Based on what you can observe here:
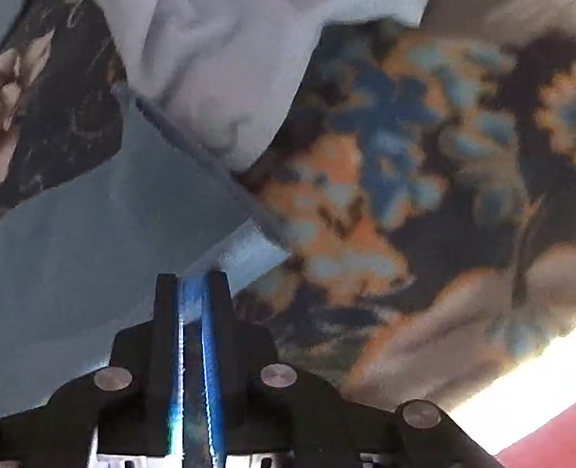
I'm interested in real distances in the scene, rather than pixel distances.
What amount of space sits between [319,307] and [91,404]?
0.078m

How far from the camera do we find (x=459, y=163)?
129 mm

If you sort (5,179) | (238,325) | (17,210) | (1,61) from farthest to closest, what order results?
(1,61)
(5,179)
(17,210)
(238,325)

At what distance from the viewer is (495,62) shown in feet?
0.426

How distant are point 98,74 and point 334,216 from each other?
15.9 centimetres

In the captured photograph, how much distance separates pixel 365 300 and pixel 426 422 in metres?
0.058

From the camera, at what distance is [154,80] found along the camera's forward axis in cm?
15.0

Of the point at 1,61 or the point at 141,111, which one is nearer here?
the point at 141,111

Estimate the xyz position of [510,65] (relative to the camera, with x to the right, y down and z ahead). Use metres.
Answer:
(0.072, -0.048, 0.127)

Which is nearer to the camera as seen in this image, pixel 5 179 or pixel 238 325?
pixel 238 325

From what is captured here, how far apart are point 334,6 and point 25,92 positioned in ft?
0.779

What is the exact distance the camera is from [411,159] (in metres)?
0.136

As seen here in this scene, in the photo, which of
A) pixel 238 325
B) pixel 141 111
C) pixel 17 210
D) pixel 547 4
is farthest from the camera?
pixel 17 210

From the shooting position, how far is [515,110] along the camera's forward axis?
0.409 ft

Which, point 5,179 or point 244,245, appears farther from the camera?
point 5,179

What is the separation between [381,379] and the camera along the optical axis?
4.85 inches

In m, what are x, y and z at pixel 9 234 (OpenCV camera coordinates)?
(-0.137, 0.004, 0.203)

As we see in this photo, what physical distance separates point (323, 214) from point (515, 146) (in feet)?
0.205

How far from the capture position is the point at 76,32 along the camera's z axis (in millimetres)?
255

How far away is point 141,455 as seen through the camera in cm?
6.8

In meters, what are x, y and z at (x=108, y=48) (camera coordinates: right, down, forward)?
(-0.096, -0.101, 0.225)

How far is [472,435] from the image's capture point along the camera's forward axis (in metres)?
0.108

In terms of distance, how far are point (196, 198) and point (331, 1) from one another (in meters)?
0.078
